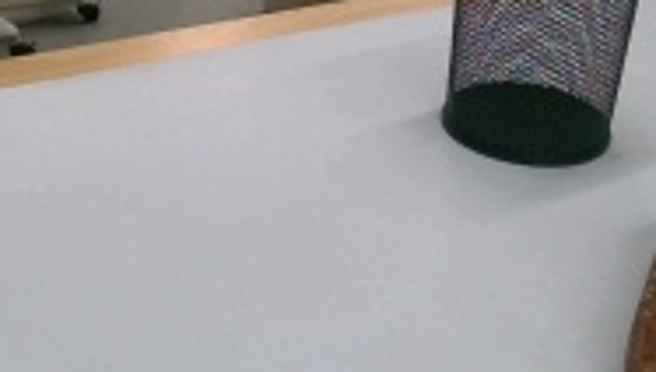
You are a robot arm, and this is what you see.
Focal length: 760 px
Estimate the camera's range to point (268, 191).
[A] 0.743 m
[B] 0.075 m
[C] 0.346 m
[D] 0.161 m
C
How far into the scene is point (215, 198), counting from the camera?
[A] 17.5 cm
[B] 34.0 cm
B
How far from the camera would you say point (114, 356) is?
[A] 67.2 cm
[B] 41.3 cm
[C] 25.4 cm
C
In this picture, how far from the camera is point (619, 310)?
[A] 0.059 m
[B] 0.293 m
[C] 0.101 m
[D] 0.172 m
B
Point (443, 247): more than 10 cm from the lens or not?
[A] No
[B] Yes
B
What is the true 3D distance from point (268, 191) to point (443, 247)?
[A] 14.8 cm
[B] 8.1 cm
B
